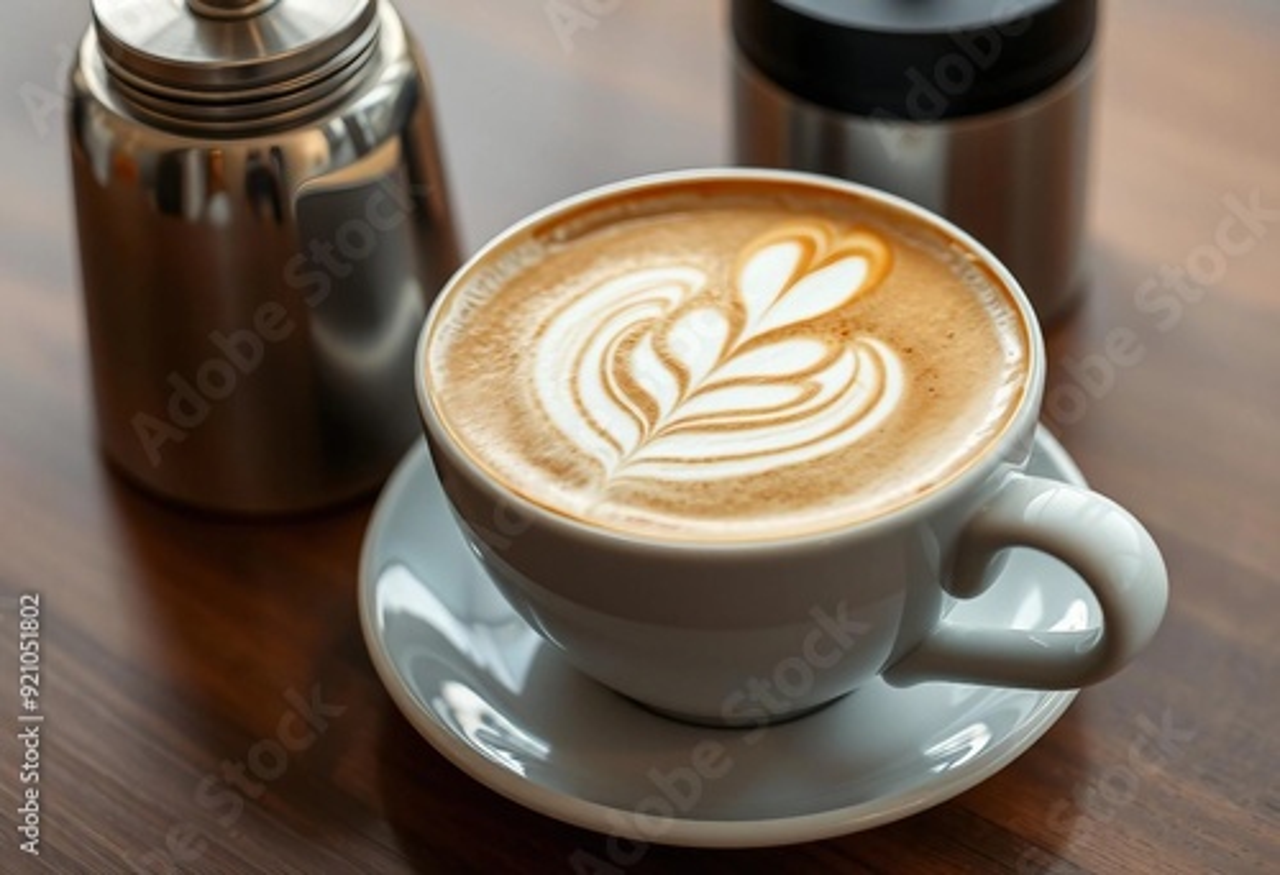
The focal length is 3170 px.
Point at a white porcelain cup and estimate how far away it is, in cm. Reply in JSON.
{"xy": [823, 579], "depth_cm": 52.3}
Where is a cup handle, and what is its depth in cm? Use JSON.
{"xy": [1076, 548], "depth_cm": 52.1}
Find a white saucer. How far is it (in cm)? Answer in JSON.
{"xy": [659, 756], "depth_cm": 55.8}
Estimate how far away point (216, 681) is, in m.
0.59
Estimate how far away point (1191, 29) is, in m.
0.72
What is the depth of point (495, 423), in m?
0.55
